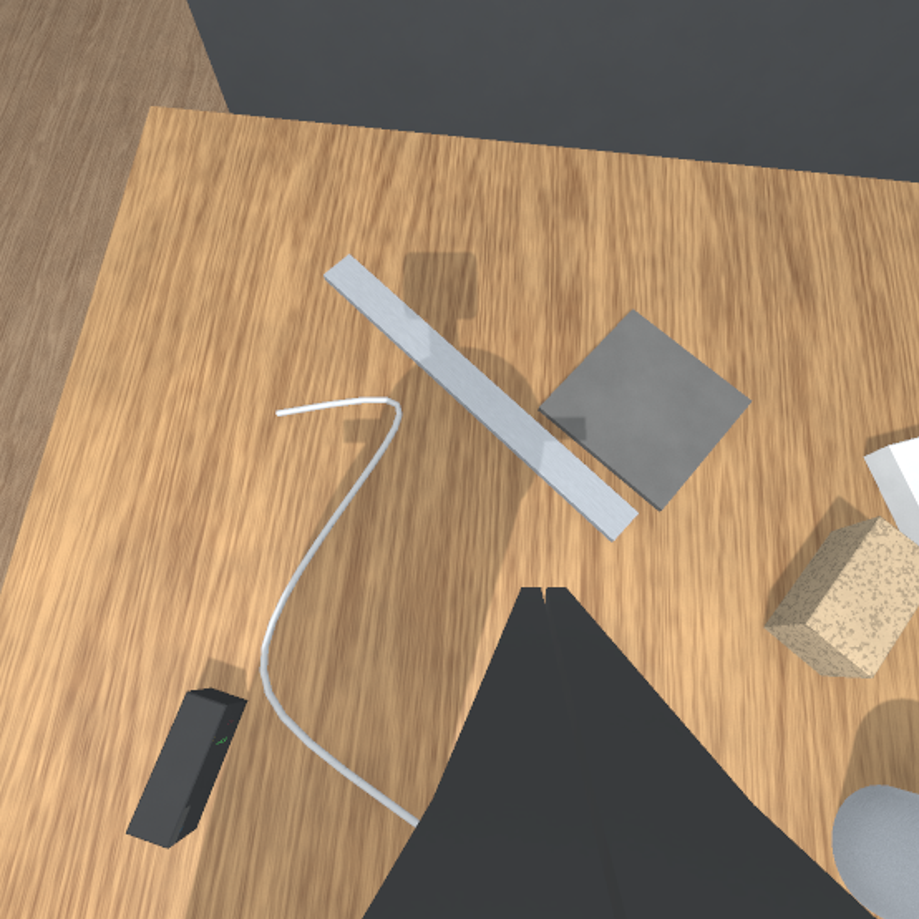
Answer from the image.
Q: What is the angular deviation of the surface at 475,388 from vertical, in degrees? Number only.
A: 90
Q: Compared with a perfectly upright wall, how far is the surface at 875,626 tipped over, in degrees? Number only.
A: 90
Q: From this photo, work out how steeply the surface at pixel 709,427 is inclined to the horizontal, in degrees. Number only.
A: 0
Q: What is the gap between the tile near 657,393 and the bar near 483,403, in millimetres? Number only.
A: 9
